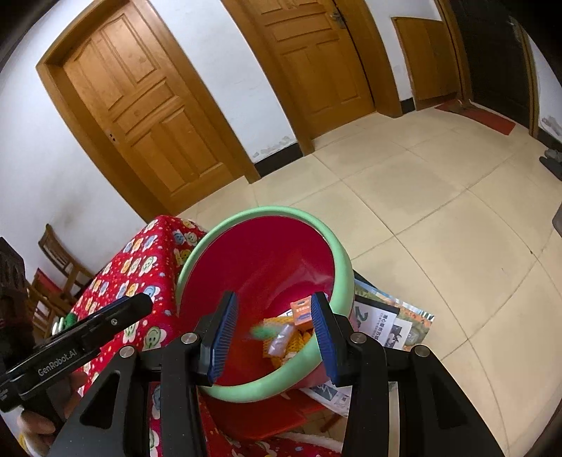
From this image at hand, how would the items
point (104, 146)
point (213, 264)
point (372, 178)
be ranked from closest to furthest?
point (213, 264) → point (372, 178) → point (104, 146)

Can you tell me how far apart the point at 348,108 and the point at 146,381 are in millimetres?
1989

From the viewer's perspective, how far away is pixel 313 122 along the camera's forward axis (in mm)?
1552

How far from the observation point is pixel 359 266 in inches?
30.30

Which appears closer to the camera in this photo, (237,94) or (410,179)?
(410,179)

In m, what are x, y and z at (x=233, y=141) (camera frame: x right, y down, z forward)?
(-0.282, -0.661, 1.318)

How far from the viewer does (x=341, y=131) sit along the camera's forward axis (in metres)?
1.54

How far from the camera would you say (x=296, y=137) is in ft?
4.59

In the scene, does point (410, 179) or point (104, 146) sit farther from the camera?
point (104, 146)

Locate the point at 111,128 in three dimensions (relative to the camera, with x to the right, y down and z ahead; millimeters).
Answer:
(-1275, -866, 1143)

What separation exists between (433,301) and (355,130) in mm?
1397

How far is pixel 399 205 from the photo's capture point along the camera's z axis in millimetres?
859

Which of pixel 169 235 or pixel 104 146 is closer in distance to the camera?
pixel 169 235

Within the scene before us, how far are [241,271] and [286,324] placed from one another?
13.3 cm

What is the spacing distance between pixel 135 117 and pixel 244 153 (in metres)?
0.92

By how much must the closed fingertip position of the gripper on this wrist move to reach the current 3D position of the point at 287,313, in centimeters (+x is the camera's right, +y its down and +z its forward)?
(2.1, 11.4, 30.4)

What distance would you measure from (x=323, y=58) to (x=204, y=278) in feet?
5.81

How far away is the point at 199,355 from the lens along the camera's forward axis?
0.238ft

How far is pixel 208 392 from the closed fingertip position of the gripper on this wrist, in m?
0.12

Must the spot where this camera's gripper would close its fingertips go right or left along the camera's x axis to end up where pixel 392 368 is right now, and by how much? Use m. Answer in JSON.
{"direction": "right", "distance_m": 0.041}

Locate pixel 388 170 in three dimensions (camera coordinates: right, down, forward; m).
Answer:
(0.617, -0.387, 1.037)

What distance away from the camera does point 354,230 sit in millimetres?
890

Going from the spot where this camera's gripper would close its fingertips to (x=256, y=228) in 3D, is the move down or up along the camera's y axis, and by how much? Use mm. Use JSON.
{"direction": "up", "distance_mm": 55}

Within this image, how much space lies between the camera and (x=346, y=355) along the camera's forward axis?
0.07 metres

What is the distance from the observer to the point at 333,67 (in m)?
1.27

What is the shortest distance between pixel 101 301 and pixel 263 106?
135.5 cm

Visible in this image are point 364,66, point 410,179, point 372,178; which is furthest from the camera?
point 364,66
